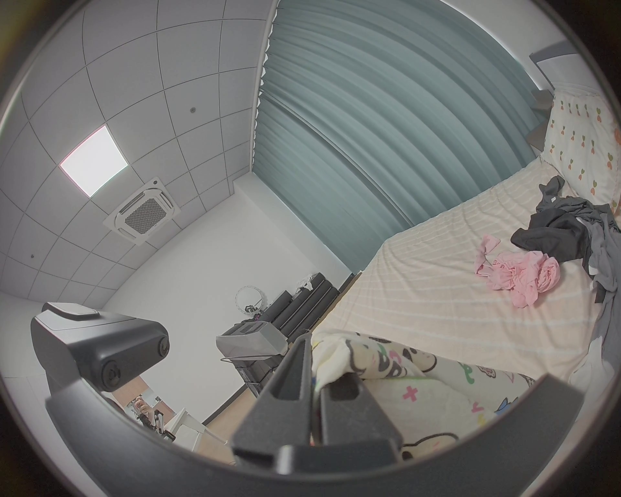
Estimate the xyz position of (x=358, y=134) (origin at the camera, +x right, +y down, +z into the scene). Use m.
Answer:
(0.472, -1.092, 1.378)

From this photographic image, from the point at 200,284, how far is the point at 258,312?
1.178m

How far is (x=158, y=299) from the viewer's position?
7.802 ft

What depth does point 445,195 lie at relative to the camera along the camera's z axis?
118.3 centimetres

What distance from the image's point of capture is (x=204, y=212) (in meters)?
3.000

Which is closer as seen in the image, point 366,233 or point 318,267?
point 366,233

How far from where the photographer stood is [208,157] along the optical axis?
80.74 inches

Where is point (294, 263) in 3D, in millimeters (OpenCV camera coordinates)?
(-272, 287, 3123)

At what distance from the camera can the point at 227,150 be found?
2258 millimetres

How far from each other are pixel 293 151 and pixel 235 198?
5.770ft

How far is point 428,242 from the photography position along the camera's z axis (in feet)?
3.296

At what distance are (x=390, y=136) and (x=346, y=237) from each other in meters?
1.577

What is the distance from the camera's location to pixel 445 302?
1.800 ft

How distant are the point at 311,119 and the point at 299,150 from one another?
0.491 meters

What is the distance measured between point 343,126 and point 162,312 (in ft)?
13.052

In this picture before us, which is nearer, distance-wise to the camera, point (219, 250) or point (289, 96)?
point (289, 96)

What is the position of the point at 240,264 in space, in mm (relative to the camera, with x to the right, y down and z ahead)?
(-1253, 291, 2922)

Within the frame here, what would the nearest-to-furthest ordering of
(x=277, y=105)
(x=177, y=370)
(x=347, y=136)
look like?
(x=347, y=136) < (x=277, y=105) < (x=177, y=370)

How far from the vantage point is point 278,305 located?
2542 millimetres

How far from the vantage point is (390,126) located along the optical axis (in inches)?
44.65

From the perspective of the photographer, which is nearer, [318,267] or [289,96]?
[289,96]

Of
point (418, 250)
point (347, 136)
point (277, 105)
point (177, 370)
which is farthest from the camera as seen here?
point (177, 370)

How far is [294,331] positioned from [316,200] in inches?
81.13
